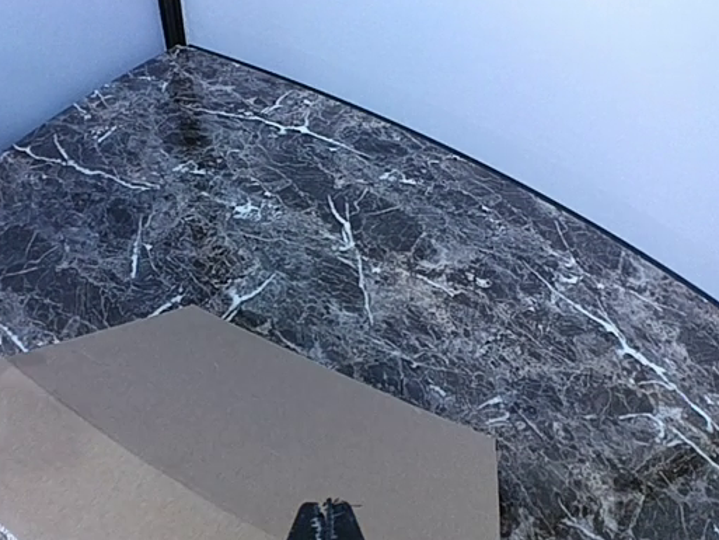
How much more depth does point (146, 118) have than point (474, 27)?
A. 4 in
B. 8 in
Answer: A
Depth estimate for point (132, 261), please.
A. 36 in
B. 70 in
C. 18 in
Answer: C
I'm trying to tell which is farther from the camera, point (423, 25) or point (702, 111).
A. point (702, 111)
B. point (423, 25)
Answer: B
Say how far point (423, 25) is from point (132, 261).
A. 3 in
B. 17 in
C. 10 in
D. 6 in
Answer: B
